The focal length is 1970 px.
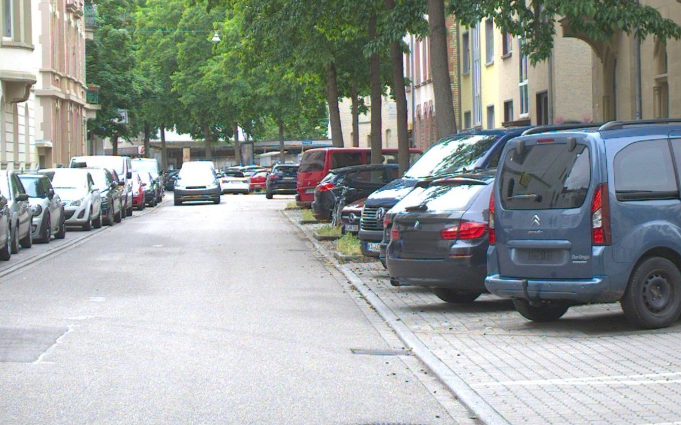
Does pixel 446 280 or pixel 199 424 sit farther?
pixel 446 280

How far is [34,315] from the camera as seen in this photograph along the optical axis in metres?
21.2

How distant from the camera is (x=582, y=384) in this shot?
1422cm

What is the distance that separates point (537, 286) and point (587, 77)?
32412mm

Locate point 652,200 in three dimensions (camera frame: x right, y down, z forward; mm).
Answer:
(2718, -103, 17254)

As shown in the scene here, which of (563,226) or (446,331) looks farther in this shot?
(446,331)

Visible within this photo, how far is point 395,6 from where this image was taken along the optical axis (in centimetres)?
4146

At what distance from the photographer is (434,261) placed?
20.7 metres

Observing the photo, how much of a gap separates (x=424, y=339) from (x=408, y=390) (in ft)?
14.0

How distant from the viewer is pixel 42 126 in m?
64.2

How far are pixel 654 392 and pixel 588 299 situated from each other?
12.5 feet

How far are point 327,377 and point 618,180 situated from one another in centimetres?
359

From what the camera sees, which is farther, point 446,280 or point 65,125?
point 65,125

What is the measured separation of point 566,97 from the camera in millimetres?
49985

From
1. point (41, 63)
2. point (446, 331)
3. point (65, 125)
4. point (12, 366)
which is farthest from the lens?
point (65, 125)

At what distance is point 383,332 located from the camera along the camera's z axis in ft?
63.1

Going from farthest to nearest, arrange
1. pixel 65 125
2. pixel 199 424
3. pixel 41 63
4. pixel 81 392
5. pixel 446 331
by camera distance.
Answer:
pixel 65 125, pixel 41 63, pixel 446 331, pixel 81 392, pixel 199 424

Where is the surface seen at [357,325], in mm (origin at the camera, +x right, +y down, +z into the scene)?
(174, 1130, 19892)

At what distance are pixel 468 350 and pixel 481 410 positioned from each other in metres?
4.30

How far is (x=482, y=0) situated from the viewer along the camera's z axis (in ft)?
131

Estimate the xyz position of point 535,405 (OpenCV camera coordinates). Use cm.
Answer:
(129, 127, 1309)

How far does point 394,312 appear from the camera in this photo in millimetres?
21458

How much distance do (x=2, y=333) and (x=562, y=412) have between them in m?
7.68
